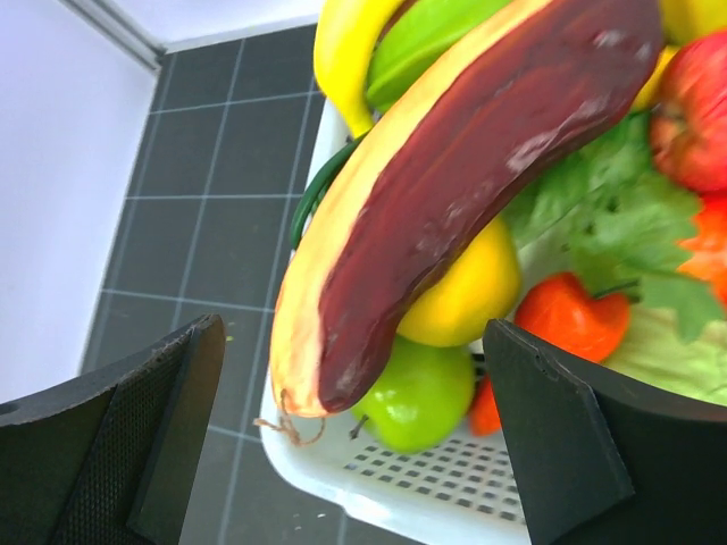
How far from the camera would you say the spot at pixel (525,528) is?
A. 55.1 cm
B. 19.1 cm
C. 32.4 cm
B
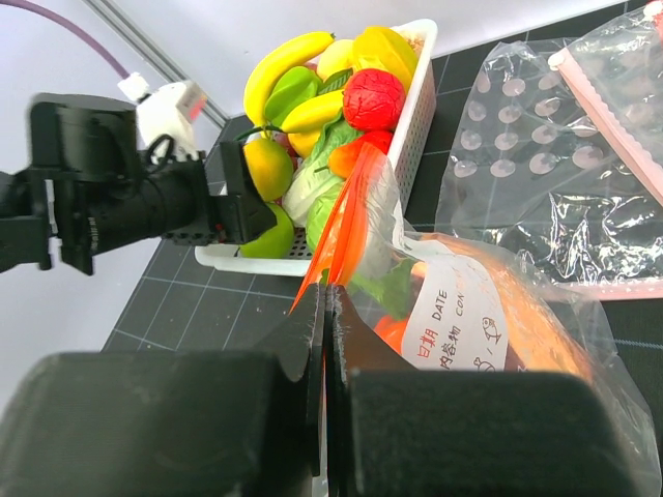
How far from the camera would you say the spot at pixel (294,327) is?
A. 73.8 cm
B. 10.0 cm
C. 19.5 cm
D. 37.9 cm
B
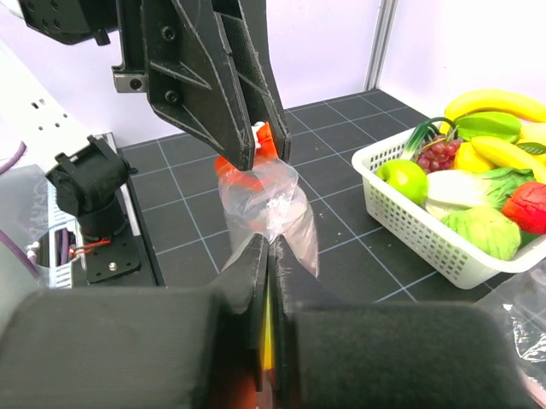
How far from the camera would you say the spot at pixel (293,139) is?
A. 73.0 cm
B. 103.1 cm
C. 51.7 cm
A
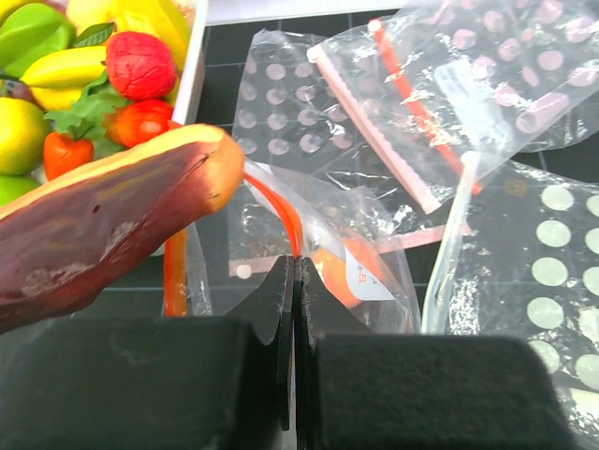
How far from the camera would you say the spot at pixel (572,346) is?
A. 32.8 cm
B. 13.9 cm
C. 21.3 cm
A
